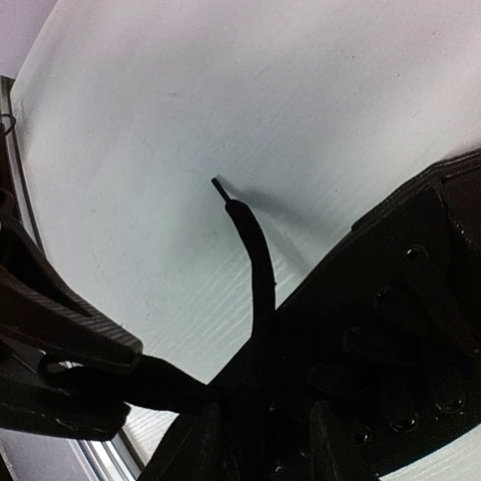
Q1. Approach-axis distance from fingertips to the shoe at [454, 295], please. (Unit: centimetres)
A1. Approx. 1.2 cm.

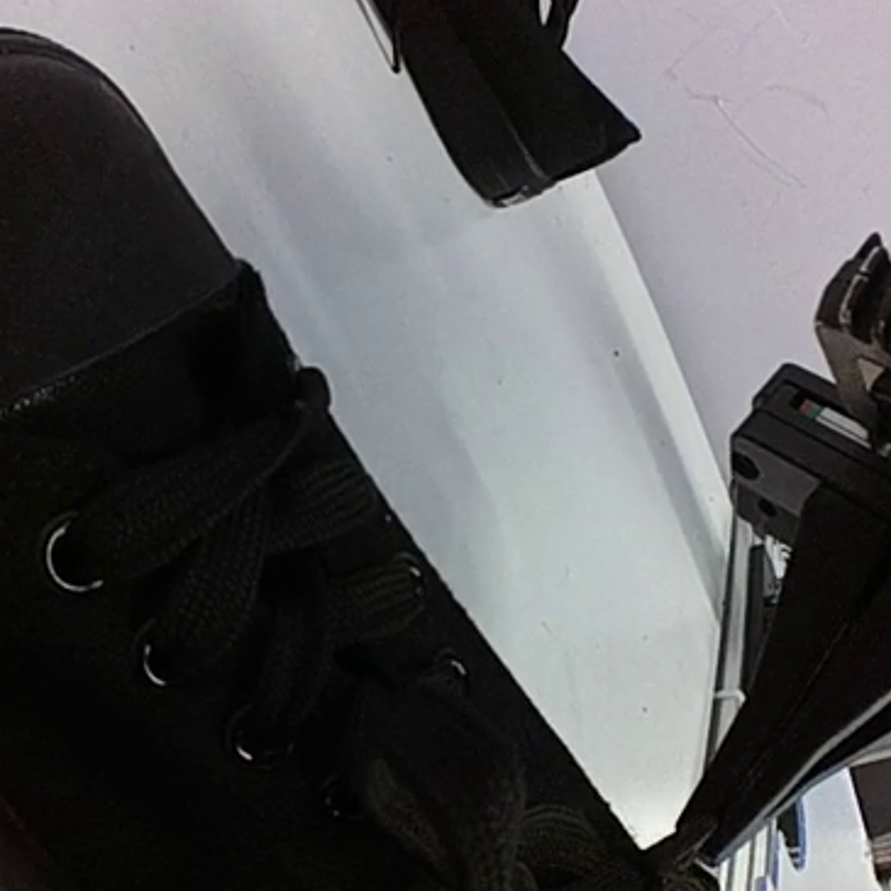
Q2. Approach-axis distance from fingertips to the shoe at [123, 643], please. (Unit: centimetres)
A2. Approx. 0.6 cm.

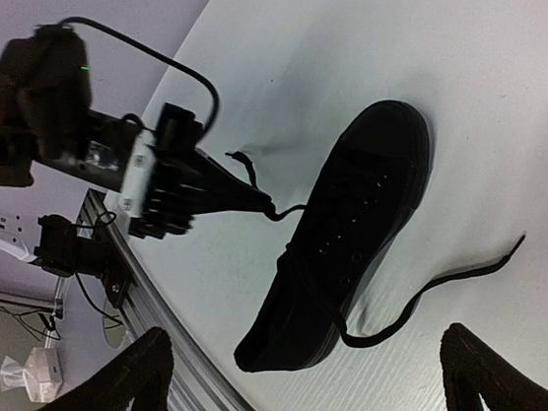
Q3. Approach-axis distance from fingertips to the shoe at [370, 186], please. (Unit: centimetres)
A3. Approx. 16.0 cm.

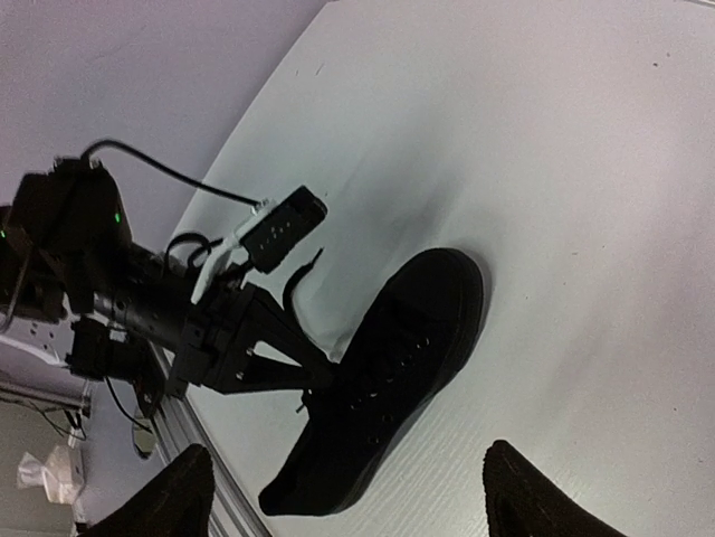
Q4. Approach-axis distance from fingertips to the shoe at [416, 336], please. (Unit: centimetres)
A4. Approx. 15.2 cm.

